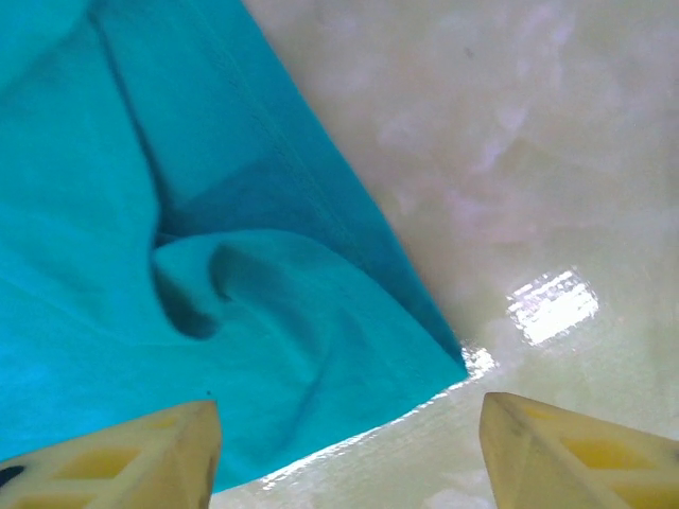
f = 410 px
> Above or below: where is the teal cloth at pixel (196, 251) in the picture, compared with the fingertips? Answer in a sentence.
In the picture, the teal cloth at pixel (196, 251) is above the fingertips.
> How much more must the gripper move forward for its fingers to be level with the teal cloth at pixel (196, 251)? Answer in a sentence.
That'd be 48 mm.
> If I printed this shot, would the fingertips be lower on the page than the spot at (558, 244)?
Yes.
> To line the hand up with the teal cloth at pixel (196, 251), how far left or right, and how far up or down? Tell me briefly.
47 mm left and 19 mm up, roughly.
